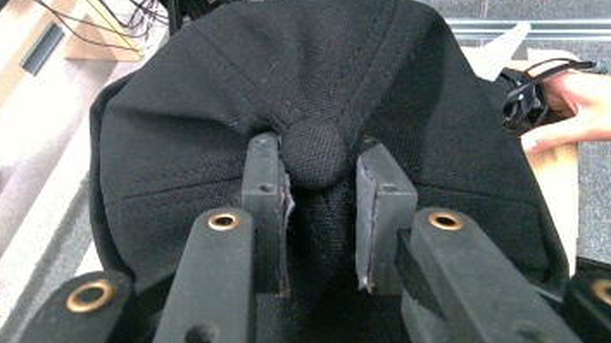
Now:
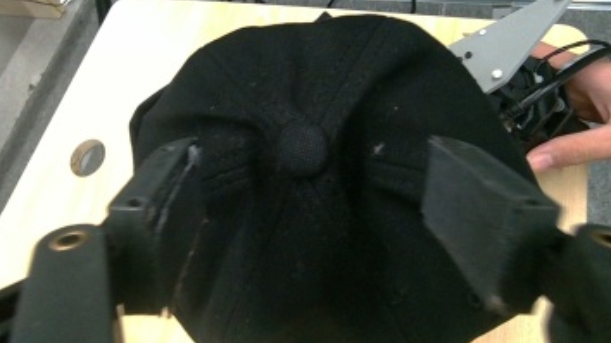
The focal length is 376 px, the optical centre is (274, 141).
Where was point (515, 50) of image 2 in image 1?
[494, 64]
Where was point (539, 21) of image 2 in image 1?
[508, 45]
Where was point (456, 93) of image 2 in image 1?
moved
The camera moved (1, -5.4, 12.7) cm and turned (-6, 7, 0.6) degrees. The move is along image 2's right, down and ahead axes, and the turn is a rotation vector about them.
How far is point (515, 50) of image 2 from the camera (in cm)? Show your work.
Same point in image 1: (494, 64)
Lens distortion: small
Corrected for the turn = (494, 64) rotated by (6, -7, -0.6) degrees = (440, 26)
Parallax in x = 440 - 515 = -75 px
Pixels from centre = 440 - 274 = 166 px
Depth = (focal length · move right - pixels from centre · move ahead) / parallax = (376 · 1 - 166 · 12.7) / (-75) = (376 - 2108.2) / (-75) = -1732.2 / (-75) = 23.1 cm
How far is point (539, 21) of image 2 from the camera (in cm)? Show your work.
Same point in image 1: (508, 45)
Lens distortion: small
Corrected for the turn = (508, 45) rotated by (6, -7, -0.6) degrees = (454, 7)
Parallax in x = 454 - 539 = -85 px
Pixels from centre = 454 - 274 = 180 px
Depth = (focal length · move right - pixels from centre · move ahead) / parallax = (376 · 1 - 180 · 12.7) / (-85) = (376 - 2286) / (-85) = -1910 / (-85) = 22.5 cm
